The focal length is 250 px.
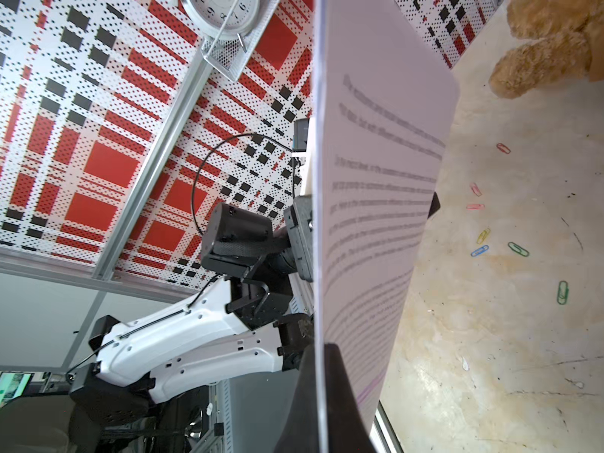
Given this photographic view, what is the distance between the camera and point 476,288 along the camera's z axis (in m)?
0.373

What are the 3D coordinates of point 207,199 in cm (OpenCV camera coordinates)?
(-22.2, -6.2, 62.4)

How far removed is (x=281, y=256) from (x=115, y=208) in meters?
0.472

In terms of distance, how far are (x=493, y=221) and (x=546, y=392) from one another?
0.219m

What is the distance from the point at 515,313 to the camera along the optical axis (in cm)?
32.8

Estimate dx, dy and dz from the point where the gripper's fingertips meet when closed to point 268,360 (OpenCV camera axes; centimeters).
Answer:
(-5.9, 15.4, 32.6)

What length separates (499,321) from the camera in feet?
1.112

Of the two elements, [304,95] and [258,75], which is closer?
[258,75]

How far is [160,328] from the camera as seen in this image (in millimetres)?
336

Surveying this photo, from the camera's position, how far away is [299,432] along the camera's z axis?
6.1 centimetres

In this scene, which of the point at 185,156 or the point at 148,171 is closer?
the point at 148,171

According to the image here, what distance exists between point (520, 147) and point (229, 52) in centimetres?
48.8

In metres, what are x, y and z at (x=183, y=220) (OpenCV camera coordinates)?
(-0.283, -0.014, 0.637)

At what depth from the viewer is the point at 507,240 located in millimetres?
362

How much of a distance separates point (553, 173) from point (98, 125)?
75.2 centimetres

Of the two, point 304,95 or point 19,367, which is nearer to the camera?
point 304,95

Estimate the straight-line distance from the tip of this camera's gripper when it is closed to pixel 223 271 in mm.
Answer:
222

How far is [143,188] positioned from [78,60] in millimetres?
209

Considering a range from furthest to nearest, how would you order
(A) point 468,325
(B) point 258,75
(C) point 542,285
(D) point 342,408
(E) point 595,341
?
(B) point 258,75
(A) point 468,325
(C) point 542,285
(E) point 595,341
(D) point 342,408

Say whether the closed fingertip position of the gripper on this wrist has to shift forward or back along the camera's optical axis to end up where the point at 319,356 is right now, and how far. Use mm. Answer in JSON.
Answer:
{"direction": "back", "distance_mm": 19}

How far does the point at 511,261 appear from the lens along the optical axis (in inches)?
13.75

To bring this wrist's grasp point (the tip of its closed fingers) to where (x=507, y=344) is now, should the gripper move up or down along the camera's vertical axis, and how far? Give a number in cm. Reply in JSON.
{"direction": "down", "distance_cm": 9.9}

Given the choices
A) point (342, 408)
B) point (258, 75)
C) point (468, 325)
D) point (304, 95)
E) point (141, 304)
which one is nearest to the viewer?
point (342, 408)

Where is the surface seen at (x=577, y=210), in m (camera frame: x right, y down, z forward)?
(0.367, -0.020, 0.310)

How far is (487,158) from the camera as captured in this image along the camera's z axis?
422mm

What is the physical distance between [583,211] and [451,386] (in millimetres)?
286

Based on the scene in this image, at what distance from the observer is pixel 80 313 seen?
72.1 centimetres
